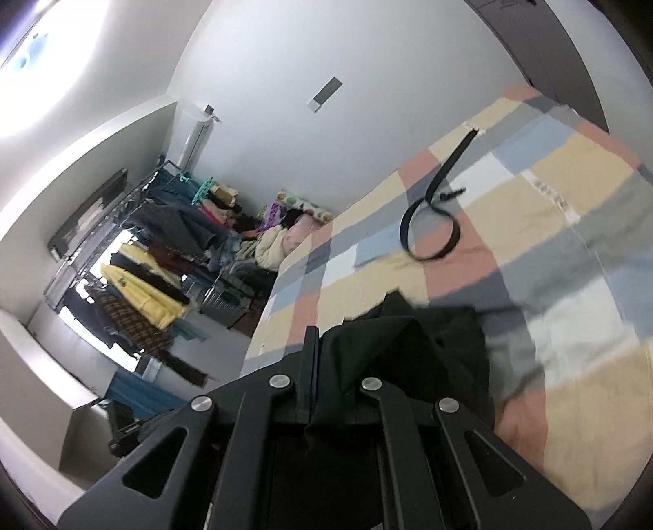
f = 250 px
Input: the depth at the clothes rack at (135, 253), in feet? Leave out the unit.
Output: 4.6
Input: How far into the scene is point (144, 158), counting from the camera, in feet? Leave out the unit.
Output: 6.5
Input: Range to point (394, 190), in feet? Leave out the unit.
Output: 3.2
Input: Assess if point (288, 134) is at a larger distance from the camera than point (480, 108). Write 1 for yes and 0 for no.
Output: 1
